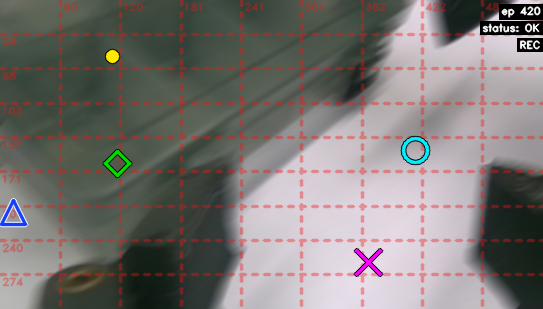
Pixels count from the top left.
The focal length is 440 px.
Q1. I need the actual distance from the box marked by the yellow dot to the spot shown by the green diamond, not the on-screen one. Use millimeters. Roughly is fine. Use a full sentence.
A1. The distance from the box marked by the yellow dot to the spot shown by the green diamond is 50 millimetres.

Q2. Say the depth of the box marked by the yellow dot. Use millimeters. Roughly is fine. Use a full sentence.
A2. The z-distance from the camera to the box marked by the yellow dot is 169 millimetres.

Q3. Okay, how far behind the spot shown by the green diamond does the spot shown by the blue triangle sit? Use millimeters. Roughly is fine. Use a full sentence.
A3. How much farther the spot shown by the blue triangle is than the spot shown by the green diamond from the camera: 23 millimetres.

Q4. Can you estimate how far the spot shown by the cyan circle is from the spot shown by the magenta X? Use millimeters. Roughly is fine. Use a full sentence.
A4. In the real scene, the spot shown by the magenta X and the spot shown by the cyan circle are separated by 79 millimetres, point to point.

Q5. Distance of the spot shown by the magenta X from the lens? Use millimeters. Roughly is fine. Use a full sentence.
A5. The spot shown by the magenta X has a depth from the camera of 184 millimetres.

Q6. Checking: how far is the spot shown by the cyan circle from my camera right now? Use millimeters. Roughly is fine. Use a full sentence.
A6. The scene depth at the spot shown by the cyan circle is 235 millimetres.

